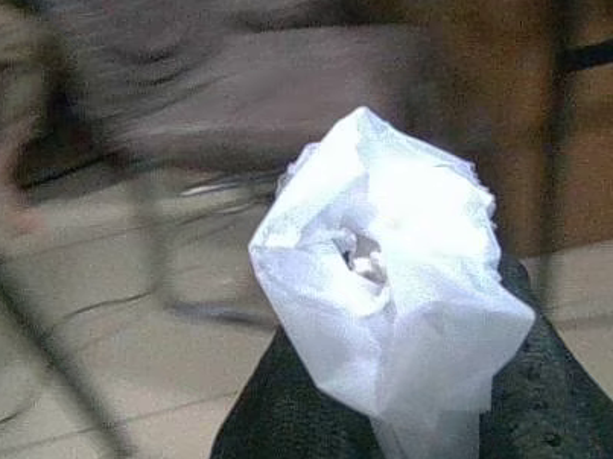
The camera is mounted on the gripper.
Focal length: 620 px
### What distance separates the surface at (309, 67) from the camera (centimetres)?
94.7 centimeters

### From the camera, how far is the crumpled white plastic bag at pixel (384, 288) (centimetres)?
6.5 centimeters

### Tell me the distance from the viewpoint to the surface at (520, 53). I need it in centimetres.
85.2 centimeters

